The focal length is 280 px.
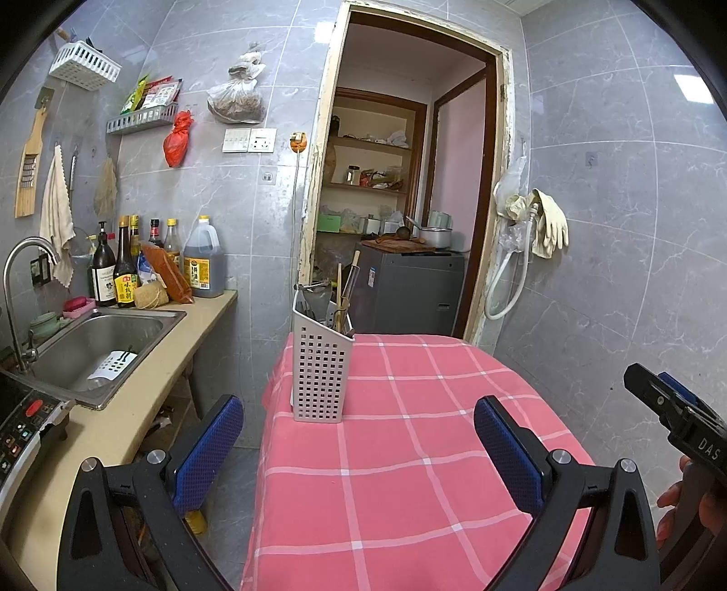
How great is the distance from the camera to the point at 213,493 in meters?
0.840

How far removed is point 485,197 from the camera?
1.011 metres

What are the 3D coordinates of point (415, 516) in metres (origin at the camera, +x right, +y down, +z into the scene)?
(0.058, 0.208, 0.235)

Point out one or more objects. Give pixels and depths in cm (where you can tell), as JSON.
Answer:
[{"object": "doorway", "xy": [409, 182], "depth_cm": 204.9}, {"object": "white perforated utensil holder", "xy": [321, 373], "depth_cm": 35.1}, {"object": "steel sink", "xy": [100, 351]}, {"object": "pink checked tablecloth", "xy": [409, 454], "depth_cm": 33.4}, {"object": "grey appliance", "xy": [409, 291], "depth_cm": 141.7}]

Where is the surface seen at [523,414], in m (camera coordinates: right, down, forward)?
(0.280, 0.167, 0.400)

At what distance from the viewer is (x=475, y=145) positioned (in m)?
1.300

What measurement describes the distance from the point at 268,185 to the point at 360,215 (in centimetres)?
150.2

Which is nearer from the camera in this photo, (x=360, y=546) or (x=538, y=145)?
(x=360, y=546)

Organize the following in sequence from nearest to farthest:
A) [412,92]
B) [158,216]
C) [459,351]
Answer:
[459,351] → [158,216] → [412,92]

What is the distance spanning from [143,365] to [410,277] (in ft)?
4.003

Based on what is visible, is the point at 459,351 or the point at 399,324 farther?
the point at 399,324

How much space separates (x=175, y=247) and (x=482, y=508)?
1024mm

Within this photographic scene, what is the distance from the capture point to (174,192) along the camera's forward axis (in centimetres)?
72.0

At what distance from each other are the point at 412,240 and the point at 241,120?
1.171 meters

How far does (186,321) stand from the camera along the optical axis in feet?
1.977

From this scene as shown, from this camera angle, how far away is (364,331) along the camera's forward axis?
158.5 centimetres

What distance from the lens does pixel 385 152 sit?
6.756 ft

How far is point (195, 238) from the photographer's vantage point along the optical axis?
0.731 m
